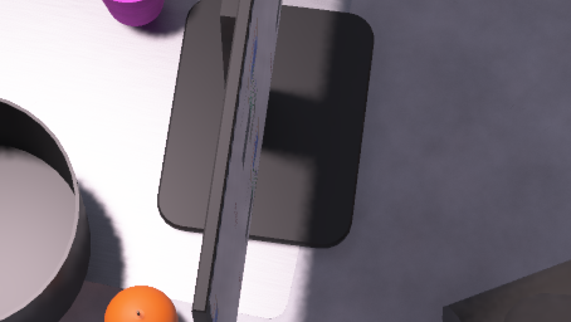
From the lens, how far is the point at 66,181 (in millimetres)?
1336

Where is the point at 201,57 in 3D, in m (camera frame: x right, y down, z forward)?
(-0.074, -0.092, 1.370)

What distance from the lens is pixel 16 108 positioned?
1.241 meters

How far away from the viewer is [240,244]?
109.0 cm

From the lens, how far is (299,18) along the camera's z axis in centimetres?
138.3

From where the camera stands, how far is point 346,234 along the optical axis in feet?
4.333

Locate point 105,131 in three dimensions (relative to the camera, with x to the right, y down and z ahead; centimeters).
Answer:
(-16.0, -2.6, 135.7)

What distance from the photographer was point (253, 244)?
132.5 centimetres

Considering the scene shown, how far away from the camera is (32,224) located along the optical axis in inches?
52.14

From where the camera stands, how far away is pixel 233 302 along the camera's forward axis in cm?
108.7
